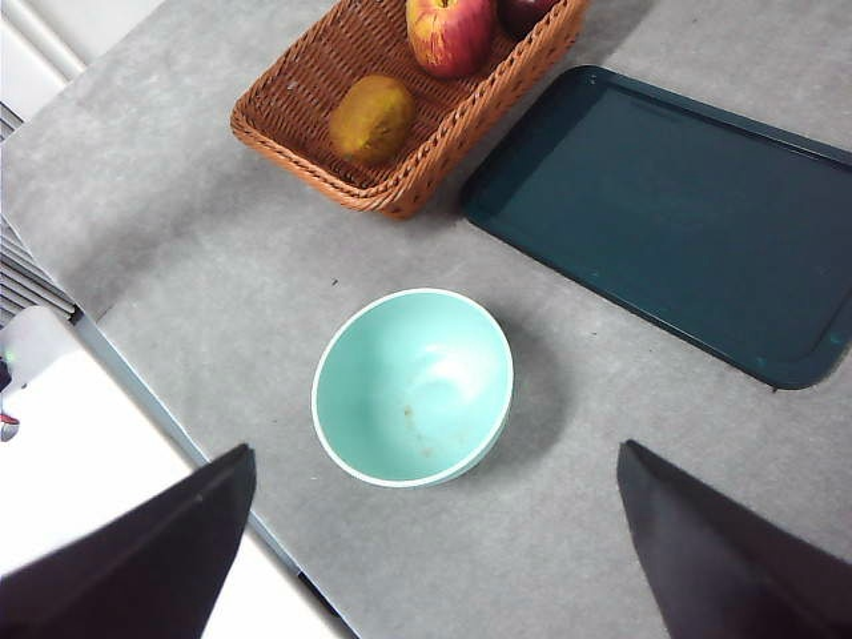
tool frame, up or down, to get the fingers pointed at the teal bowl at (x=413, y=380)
down
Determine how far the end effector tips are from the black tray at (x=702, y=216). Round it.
about 33cm
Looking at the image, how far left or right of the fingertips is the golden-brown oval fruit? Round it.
left: 5cm
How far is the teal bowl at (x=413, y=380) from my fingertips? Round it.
about 28cm
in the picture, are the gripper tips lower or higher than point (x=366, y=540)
higher
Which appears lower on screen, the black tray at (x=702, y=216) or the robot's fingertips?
the robot's fingertips
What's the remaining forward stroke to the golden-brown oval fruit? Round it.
about 37cm
